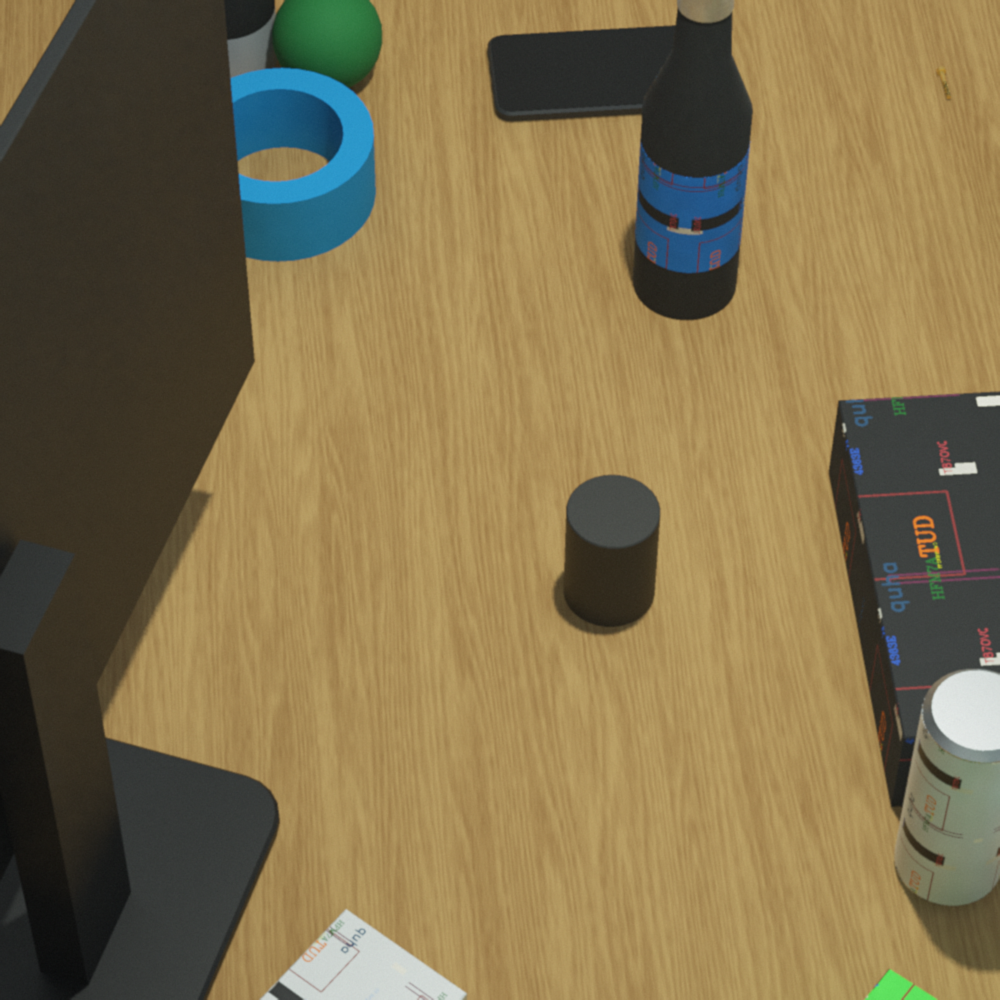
Which of these two is further from the camera: the ball at <328, 38>, the cylinder at <611, 550>? Answer: The ball.
Need the closer of the spot at <570, 254> and the spot at <148, 417> to the camera. Answer: The spot at <148, 417> is nearer.
Give the depth of the phone at <575, 72> relative to the camera. Answer: Depth: 1.88 meters.
Work out how far the phone at <575, 72> is from the ball at <328, 38>. Answer: Around 0.16 meters.
Please determine how far apart the spot at <570, 254> and the cylinder at <611, 550> are. Answer: approx 0.28 meters
What's nearer the camera in this picture, the spot at <256, 295> or the spot at <157, 998>? Answer: The spot at <157, 998>, by the look of it.
Depth estimate for the spot at <895, 676>, please. Answer: Approximately 1.54 meters.
